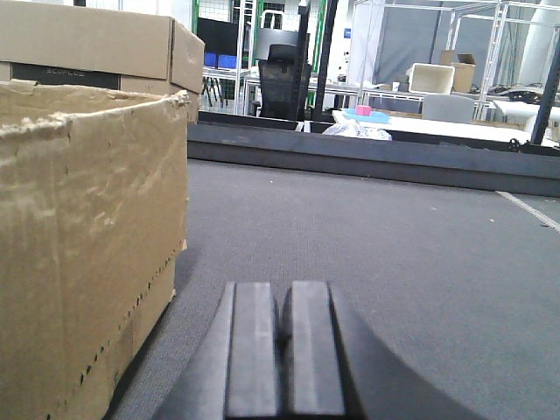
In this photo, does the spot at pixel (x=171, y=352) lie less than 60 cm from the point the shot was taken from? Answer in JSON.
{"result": true}
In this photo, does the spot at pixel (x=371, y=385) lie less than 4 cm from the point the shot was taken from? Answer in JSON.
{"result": false}
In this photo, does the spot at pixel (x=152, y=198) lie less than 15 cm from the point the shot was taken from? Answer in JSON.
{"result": false}
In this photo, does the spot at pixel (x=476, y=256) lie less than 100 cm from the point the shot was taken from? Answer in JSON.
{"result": true}
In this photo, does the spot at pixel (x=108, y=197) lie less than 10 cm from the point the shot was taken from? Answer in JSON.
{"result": false}
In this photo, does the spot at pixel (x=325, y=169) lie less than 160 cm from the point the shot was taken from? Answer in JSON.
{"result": true}
